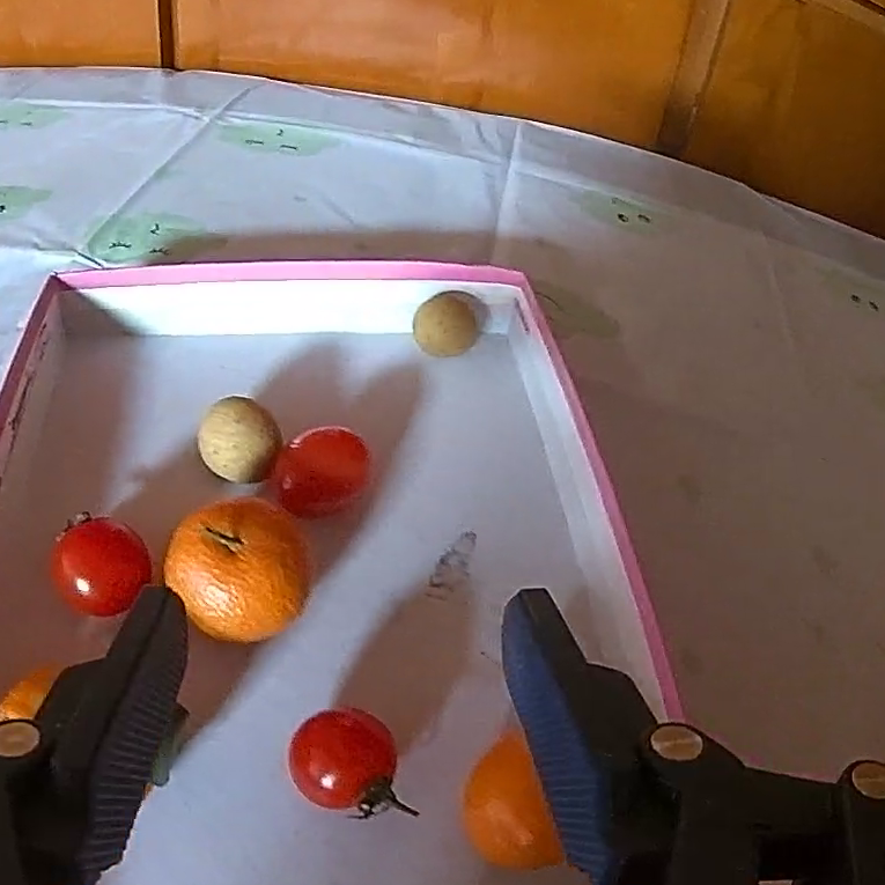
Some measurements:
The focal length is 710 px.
Query: Trading the positions of the pale round fruit seen at (241, 439) and the red tomato seen at (100, 559), which of them, the pale round fruit seen at (241, 439) or the red tomato seen at (100, 559), moves to the left?
Result: the pale round fruit
Query: From the viewpoint of someone looking back toward the camera, is the red tomato seen at (100, 559) right of the pale round fruit seen at (241, 439)?
Result: yes
